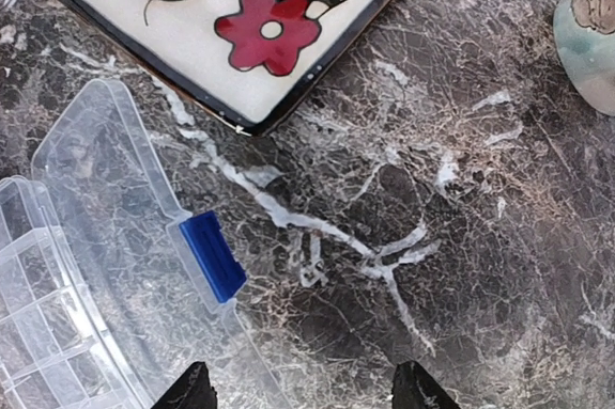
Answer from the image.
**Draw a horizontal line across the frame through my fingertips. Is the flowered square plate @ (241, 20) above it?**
Yes.

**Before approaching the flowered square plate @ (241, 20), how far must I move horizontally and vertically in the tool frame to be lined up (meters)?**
Move 0.025 m left and 0.092 m up.

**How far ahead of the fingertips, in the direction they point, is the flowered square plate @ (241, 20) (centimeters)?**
8.3 cm.

